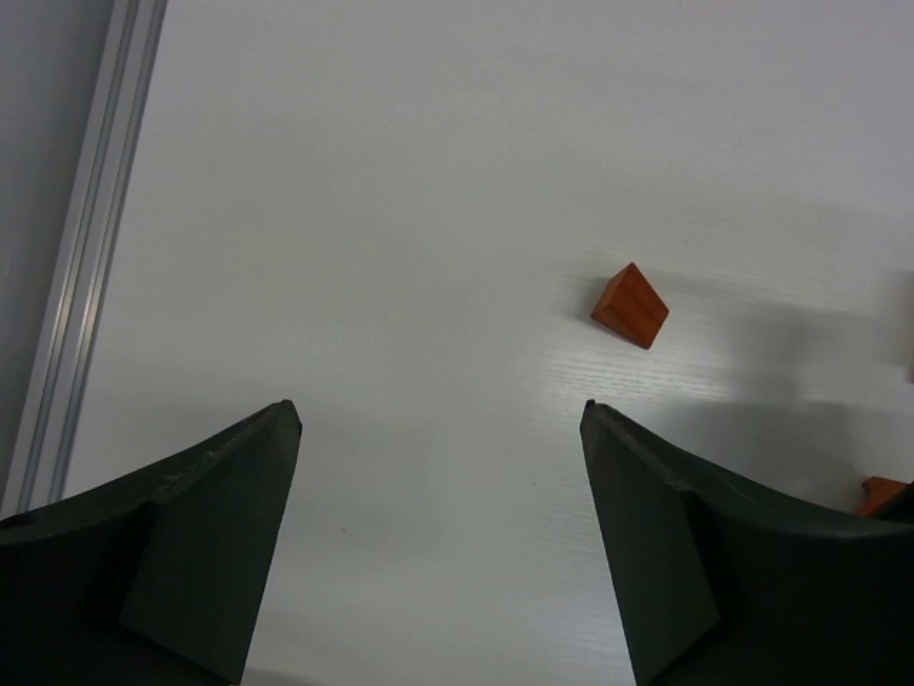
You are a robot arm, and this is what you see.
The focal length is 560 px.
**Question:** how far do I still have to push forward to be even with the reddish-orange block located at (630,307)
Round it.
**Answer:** 14 centimeters.

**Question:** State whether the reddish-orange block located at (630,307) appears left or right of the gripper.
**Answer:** Right.

